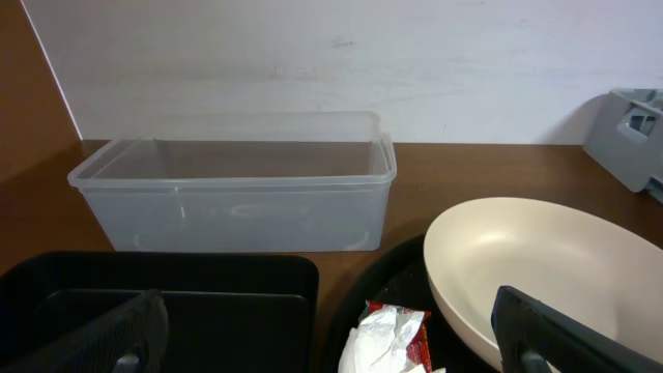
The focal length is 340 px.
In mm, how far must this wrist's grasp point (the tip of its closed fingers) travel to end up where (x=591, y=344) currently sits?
59

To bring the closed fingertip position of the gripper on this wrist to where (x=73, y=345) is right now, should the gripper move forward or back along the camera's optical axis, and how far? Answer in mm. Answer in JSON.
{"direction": "back", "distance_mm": 32}

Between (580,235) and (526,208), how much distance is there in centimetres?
5.7

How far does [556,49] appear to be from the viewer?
0.52m

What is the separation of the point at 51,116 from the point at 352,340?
65.8cm

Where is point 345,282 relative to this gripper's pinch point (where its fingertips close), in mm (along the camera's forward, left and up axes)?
(231, -13, -58)

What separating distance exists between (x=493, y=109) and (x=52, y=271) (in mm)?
634

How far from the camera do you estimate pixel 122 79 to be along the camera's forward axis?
58.3cm

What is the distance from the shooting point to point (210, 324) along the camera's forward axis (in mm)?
282

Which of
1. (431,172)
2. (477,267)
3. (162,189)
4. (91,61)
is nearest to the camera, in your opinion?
(162,189)

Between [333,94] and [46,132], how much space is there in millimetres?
499

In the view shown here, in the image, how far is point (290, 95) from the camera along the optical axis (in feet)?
1.91

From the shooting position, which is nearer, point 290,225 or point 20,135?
point 290,225

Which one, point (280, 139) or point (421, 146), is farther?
point (421, 146)

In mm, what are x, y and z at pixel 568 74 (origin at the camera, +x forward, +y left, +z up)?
(536, -380, 183)

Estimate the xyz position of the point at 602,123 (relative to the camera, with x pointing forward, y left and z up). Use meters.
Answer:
(0.527, -0.427, 0.101)

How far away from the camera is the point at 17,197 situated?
18.70 inches

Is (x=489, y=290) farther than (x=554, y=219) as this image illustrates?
No

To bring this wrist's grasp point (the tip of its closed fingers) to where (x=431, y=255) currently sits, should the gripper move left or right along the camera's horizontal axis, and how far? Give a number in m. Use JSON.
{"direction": "right", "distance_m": 0.086}

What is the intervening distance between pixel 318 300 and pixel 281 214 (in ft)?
0.29

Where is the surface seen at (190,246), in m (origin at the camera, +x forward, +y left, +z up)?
(0.354, 0.150, -0.062)

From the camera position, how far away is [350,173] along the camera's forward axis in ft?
1.61

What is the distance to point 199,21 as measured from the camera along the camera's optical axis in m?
0.53

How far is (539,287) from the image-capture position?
30.9 cm

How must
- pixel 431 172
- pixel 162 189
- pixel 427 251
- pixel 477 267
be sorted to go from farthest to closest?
pixel 431 172, pixel 477 267, pixel 162 189, pixel 427 251

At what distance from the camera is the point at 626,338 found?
0.862ft

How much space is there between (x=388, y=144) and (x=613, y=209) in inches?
12.53
